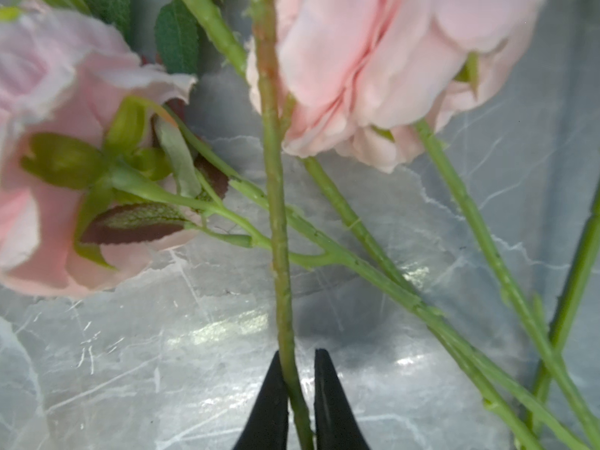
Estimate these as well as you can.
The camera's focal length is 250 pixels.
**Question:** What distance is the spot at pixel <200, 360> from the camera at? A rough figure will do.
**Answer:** approx. 12 cm

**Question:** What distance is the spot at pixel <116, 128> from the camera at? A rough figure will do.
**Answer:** approx. 7 cm

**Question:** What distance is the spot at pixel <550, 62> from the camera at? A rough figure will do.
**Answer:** approx. 9 cm

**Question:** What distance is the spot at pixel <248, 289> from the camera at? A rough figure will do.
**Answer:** approx. 11 cm

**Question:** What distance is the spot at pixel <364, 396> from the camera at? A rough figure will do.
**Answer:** approx. 11 cm

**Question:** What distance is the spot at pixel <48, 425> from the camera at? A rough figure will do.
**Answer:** approx. 13 cm

